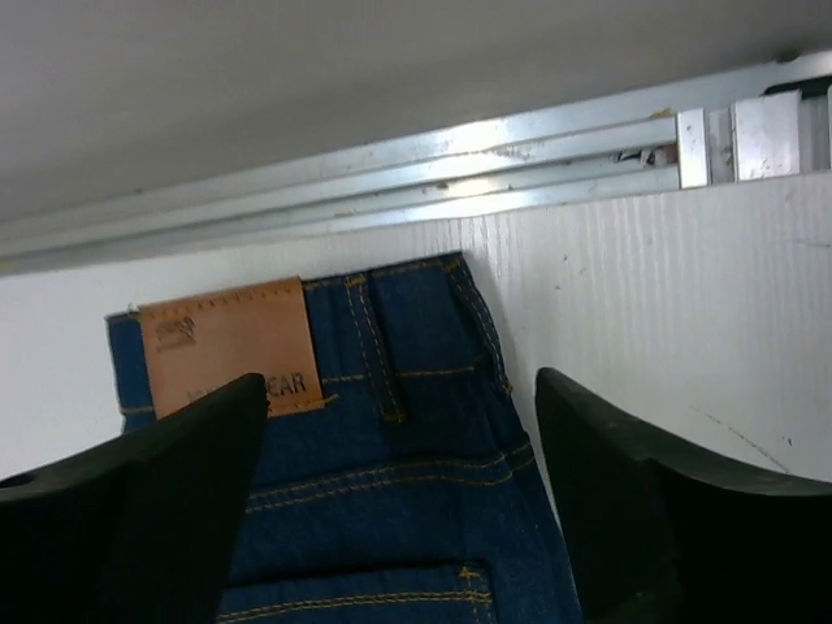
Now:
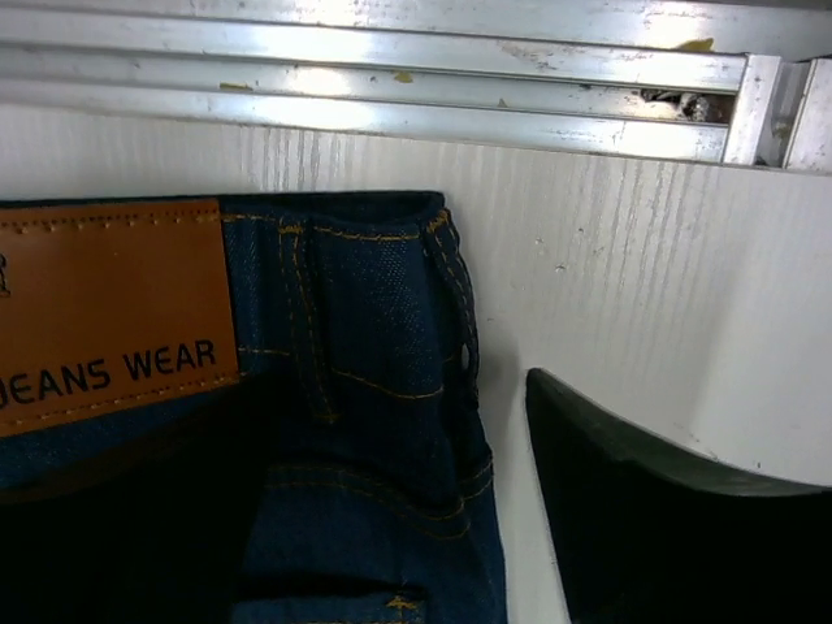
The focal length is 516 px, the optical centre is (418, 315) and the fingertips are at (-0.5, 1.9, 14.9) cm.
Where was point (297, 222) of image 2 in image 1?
[360, 275]
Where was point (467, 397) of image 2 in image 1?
[495, 388]
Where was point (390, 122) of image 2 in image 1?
[433, 215]
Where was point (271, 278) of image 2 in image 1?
[341, 323]
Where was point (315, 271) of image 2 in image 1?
[375, 305]
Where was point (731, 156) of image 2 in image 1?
[686, 185]
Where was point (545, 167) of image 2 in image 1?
[533, 220]
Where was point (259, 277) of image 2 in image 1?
[332, 324]
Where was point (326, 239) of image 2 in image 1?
[382, 280]
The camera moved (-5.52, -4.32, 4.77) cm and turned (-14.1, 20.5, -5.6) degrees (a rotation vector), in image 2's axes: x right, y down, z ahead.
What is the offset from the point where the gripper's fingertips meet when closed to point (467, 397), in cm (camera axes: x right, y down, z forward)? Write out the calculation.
In image 1: (495, 388)
Lens distortion: small
Without the rotation = (495, 388) rotated by (14.1, -20.5, 5.6) degrees = (306, 257)
Parallax in x = 306 - 467 = -161 px
Pixels from centre = 306 - 418 = -112 px
Depth = (focal length * move right - pixels from centre * move ahead) / parallax = (516 * (-5.52) - (-112) * 4.77) / (-161) = (-2848.32 - (-534.24)) / (-161) = -2314.08 / (-161) = 14.4 cm
Right of the camera = (x - centre x) * depth / focal length = (467 - 418) * 14.4 / 516 = 1.4 cm
Down from the camera = (y - centre y) * depth / focal length = (397 - 315) * 14.4 / 516 = 2.3 cm
Offset = (right, down, depth) - fingertips = (1.4, 2.3, 14.4) - (-0.5, 1.9, 14.9) = (1.9, 0.4, -0.5) cm
Between the fingers? yes
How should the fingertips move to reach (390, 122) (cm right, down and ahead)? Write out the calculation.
In image 1: (433, 215)
Lens distortion: small
Without the rotation = (433, 215) rotated by (14.1, -20.5, 5.6) degrees = (253, 55)
Parallax in x = 253 - 390 = -137 px
Pixels from centre = 253 - 418 = -165 px
Depth = (focal length * move right - pixels from centre * move ahead) / parallax = (516 * (-5.52) - (-165) * 4.77) / (-137) = (-2848.32 - (-787.05)) / (-137) = -2061.27 / (-137) = 15.0 cm
Right of the camera = (x - centre x) * depth / focal length = (390 - 418) * 15.0 / 516 = -0.8 cm
Down from the camera = (y - centre y) * depth / focal length = (122 - 315) * 15.0 / 516 = -5.6 cm
Offset = (right, down, depth) - fingertips = (-0.8, -5.6, 15.0) - (-0.5, 1.9, 14.9) = (-0.3, -7.5, 0.1) cm
Between the fingers? no
